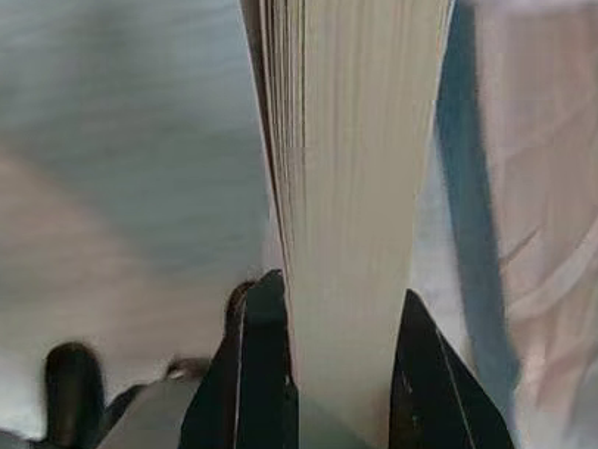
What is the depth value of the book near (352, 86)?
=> Roughly 2.5 in
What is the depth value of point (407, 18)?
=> Roughly 2.4 in
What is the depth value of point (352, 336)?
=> Roughly 2.8 in
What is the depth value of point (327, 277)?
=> Roughly 2.7 in
